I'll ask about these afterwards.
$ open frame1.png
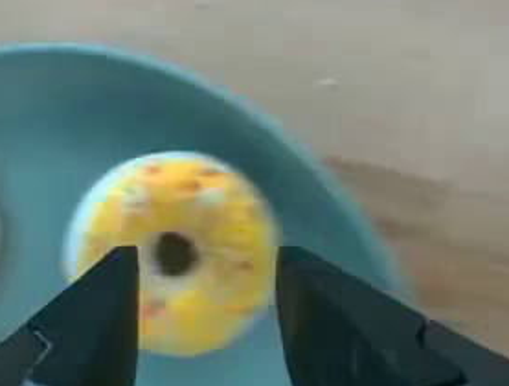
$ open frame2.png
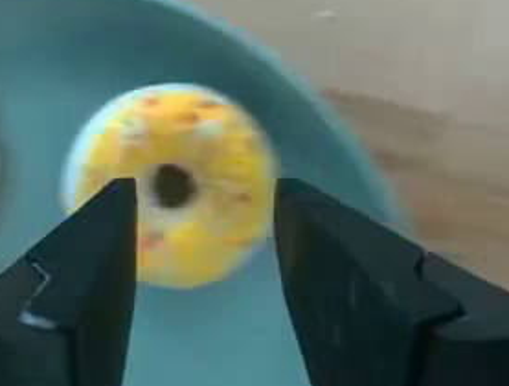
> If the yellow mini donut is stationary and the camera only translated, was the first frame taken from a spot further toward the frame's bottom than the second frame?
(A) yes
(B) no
B
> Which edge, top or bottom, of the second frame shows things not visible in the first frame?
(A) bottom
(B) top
A
